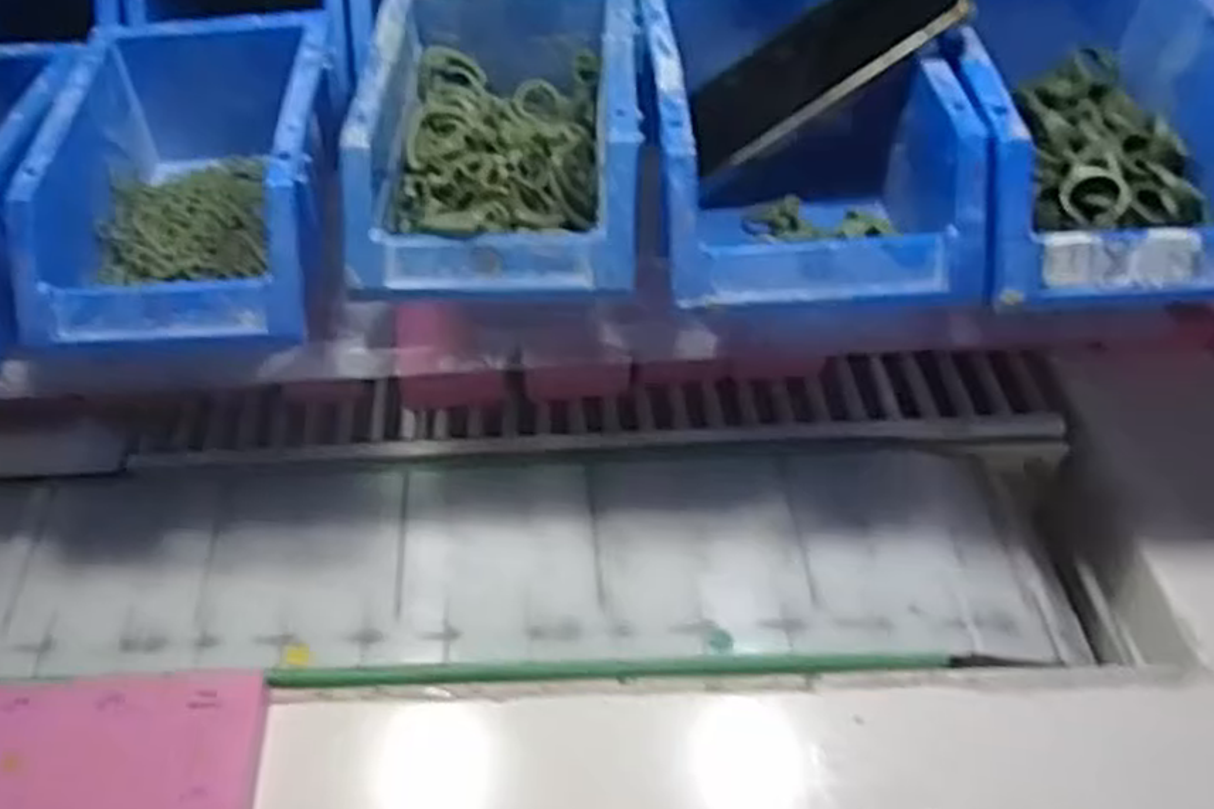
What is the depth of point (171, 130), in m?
0.448
